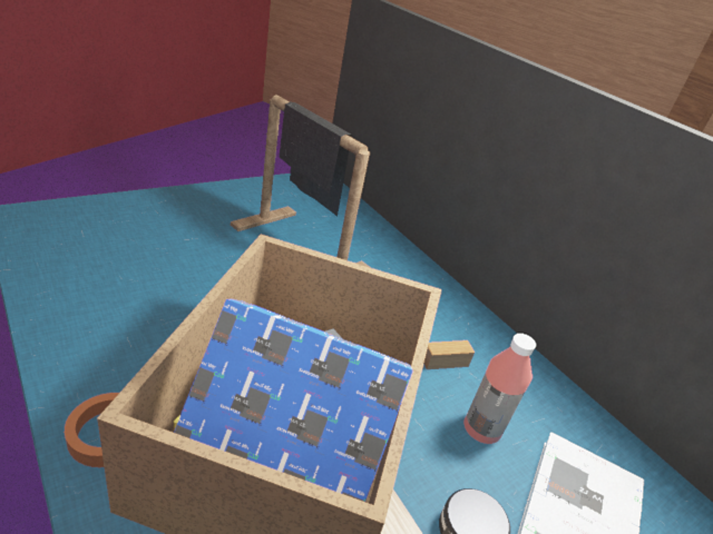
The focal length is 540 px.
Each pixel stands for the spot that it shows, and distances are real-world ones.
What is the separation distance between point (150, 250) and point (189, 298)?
0.168 meters

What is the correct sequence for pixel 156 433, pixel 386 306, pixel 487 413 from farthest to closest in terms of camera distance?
pixel 386 306 > pixel 487 413 > pixel 156 433

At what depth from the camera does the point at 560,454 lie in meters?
0.791

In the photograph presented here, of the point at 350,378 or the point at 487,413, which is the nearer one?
the point at 350,378

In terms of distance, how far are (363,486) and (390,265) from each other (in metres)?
0.664

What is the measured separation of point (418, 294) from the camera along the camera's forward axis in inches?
32.50

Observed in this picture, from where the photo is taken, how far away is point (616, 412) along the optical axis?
90.5 centimetres

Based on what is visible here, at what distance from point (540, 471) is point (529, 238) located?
412mm

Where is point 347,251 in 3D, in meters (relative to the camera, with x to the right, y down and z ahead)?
(-0.018, -0.029, 1.042)

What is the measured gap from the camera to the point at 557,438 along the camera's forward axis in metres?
0.814

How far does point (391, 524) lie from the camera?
0.681 meters

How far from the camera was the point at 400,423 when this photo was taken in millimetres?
599

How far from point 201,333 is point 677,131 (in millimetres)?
704

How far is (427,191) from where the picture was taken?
46.78 inches

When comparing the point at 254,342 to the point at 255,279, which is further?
the point at 255,279

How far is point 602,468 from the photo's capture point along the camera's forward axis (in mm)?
782

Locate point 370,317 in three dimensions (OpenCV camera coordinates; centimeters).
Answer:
(2.3, 8.3, 87.4)
